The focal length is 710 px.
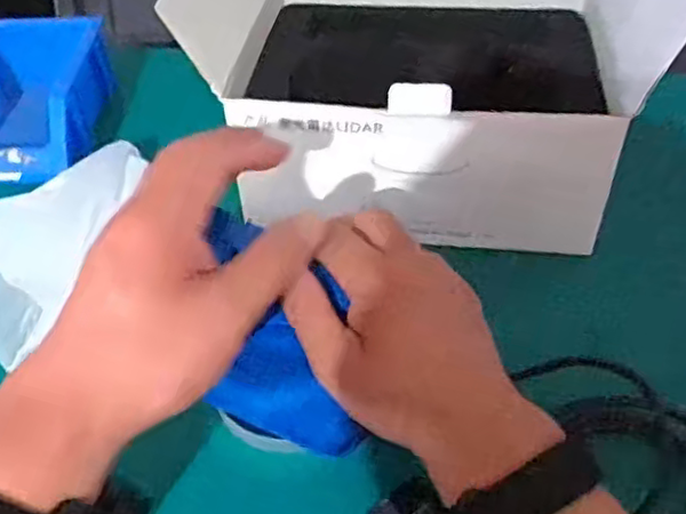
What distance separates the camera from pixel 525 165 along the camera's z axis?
0.476 metres

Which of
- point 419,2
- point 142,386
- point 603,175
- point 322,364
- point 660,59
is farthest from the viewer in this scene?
point 419,2

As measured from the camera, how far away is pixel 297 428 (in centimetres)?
38.7

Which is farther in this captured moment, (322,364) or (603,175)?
(603,175)

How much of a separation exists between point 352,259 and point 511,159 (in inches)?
6.37

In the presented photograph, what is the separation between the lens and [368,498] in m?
0.375

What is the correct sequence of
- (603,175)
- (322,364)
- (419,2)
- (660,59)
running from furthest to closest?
(419,2) → (603,175) → (660,59) → (322,364)

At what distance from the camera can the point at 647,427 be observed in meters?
0.415

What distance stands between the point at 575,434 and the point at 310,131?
0.841 ft

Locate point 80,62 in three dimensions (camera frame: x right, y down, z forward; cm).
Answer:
(-22.6, -16.8, 60.5)

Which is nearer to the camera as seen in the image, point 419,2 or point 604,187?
point 604,187

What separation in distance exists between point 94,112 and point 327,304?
379 mm

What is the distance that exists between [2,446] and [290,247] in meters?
0.130

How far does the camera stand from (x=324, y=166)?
0.500m

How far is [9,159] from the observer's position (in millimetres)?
561

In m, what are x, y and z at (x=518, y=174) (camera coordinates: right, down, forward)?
(0.119, -0.056, 0.482)

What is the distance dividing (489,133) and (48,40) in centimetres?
40.8

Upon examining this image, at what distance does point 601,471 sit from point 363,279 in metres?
0.190

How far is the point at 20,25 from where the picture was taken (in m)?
0.634

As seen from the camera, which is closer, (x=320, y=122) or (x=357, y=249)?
(x=357, y=249)

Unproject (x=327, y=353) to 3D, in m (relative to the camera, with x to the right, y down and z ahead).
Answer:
(-0.008, 0.047, 0.352)

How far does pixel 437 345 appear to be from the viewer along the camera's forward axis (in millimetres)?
342

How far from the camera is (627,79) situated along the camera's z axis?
1.498 feet
